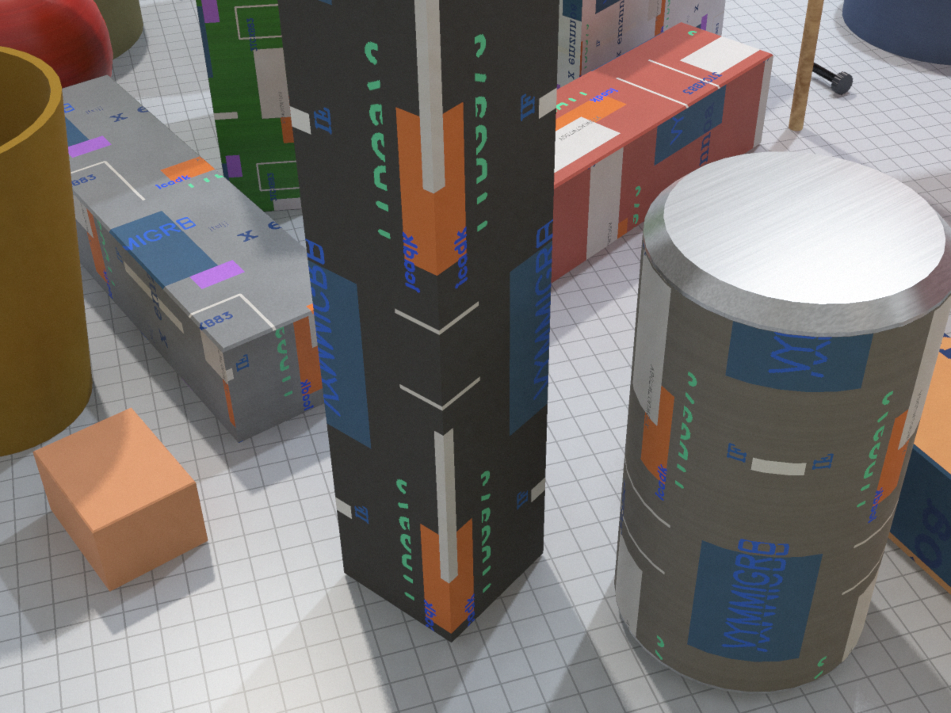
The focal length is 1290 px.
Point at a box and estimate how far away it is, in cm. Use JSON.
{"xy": [192, 262], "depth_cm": 41.1}
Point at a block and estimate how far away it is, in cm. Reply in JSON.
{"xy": [121, 497], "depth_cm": 34.8}
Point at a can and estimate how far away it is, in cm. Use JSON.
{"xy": [773, 411], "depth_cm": 26.3}
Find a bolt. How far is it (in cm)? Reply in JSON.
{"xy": [837, 80], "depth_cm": 56.5}
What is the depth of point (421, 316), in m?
0.274
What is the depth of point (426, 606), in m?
0.337
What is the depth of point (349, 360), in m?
0.301
